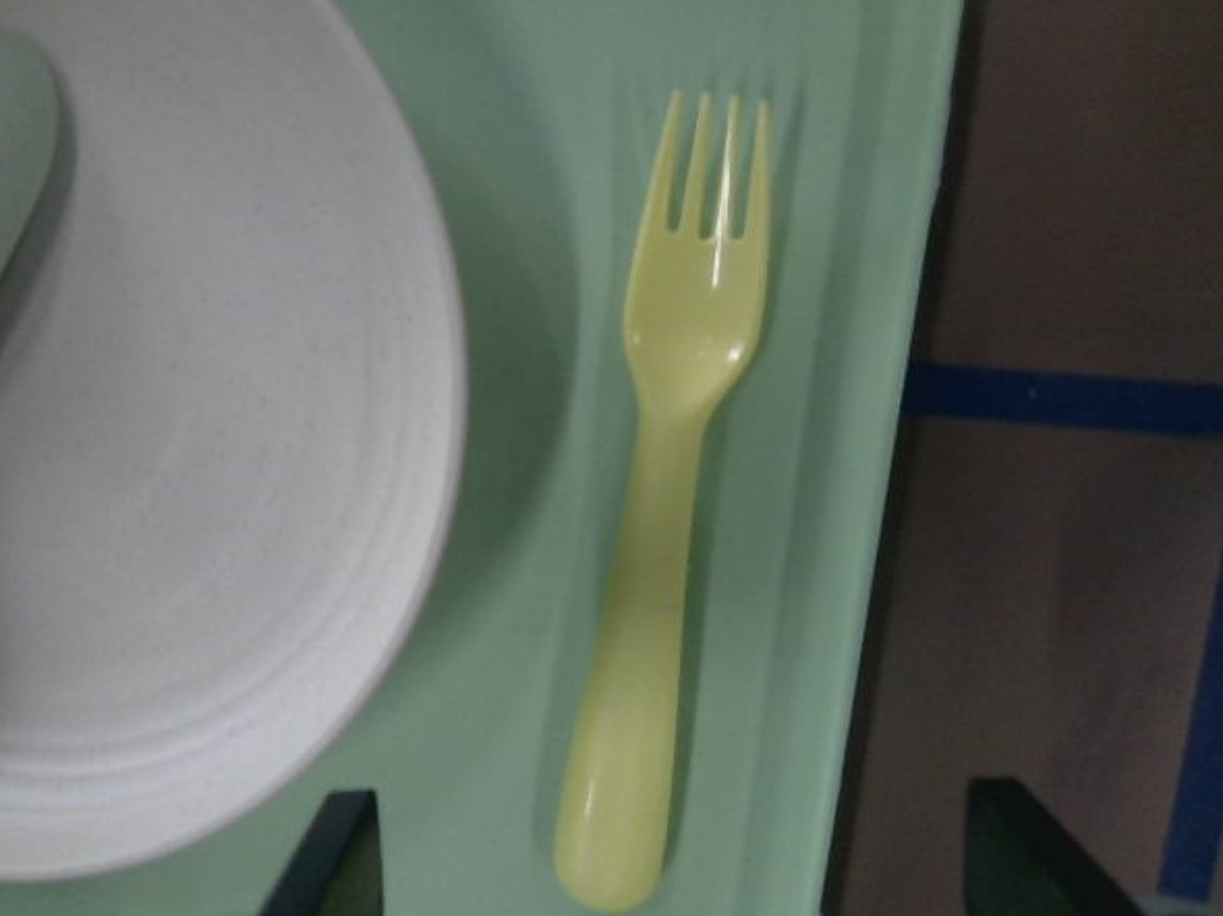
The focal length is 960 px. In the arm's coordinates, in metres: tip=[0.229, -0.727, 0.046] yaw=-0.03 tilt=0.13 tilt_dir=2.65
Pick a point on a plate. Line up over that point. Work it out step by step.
Plate: pixel (206, 490)
Spot straight below the gripper: (674, 747)
Error right in the picture ≈ -0.094 m
Error up in the picture ≈ 0.052 m
Picture right, in the arm's axes = (cos(yaw), sin(yaw)) = (cos(-0.03), sin(-0.03)) = (1.000, -0.030)
Picture up, in the arm's axes = (-sin(yaw), cos(yaw)) = (0.030, 1.000)
Move = error right · picture right + error up · picture up = -0.094 · (1.000, -0.030) + 0.052 · (0.030, 1.000) = (-0.092, 0.055) m
Target = tip + move = (0.229, -0.727) + (-0.092, 0.055) = (0.137, -0.672) m
Distance to move = √((-0.092)² + 0.055²) = 0.107 m
Lined up before the move (within 0.02 m)? 0.107 ≥ 0.02, so no
